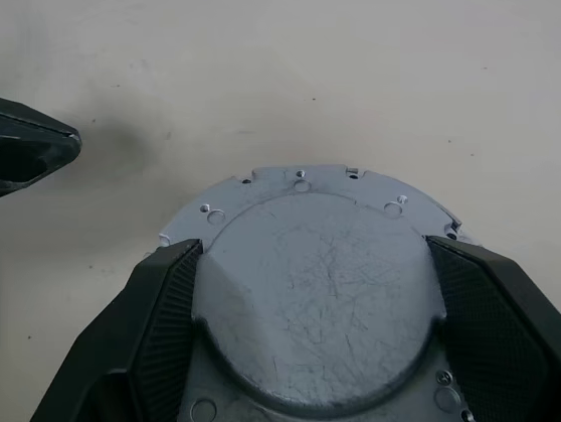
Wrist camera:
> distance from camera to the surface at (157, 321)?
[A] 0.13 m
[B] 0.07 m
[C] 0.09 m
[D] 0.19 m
B
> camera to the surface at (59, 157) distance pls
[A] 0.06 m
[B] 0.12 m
B
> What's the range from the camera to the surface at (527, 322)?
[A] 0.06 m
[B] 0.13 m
A
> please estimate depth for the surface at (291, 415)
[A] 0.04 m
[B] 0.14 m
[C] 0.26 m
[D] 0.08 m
D
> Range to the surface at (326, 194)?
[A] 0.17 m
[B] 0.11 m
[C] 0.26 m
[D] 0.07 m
B
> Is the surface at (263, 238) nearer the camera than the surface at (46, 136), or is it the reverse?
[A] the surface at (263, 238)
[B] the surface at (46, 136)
A
